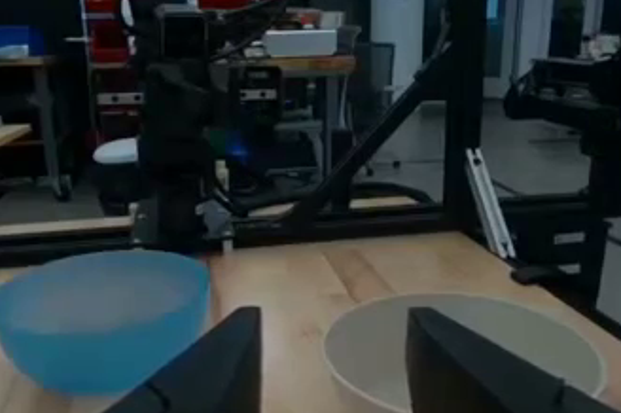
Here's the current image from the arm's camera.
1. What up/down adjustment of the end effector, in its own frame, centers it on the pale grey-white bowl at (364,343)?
Down by 17.2 cm.
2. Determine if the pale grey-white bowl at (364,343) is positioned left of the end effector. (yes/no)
No.
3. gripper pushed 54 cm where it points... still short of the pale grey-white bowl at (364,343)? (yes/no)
No.
